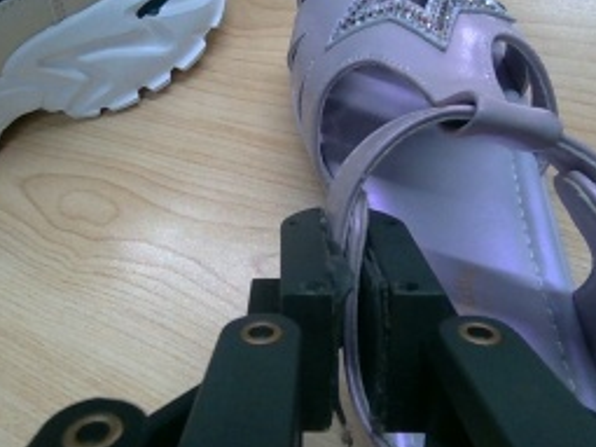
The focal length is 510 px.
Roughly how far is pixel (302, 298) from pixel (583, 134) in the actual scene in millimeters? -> Around 127 mm
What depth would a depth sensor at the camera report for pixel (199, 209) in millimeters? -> Around 168 mm
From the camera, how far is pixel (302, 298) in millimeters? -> Around 78 mm
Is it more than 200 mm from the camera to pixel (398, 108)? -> No
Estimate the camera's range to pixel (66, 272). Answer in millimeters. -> Around 164 mm
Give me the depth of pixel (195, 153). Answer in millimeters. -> Around 180 mm
